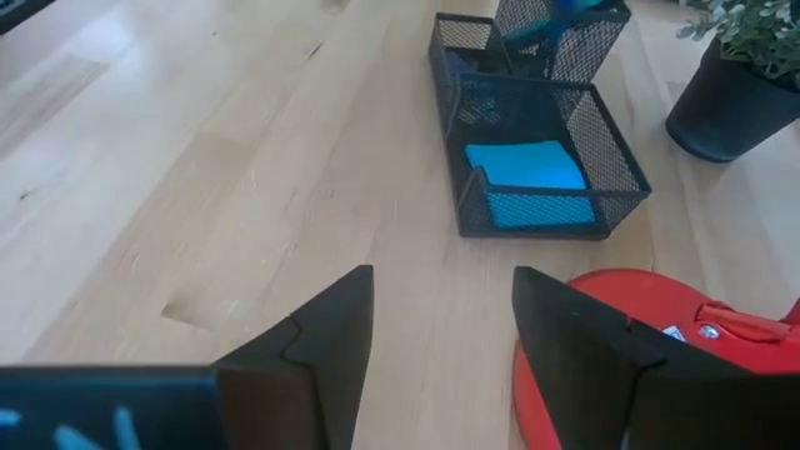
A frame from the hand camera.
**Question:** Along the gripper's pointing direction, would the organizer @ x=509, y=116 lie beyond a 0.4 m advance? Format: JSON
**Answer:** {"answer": false}

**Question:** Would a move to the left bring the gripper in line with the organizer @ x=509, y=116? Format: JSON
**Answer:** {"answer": false}

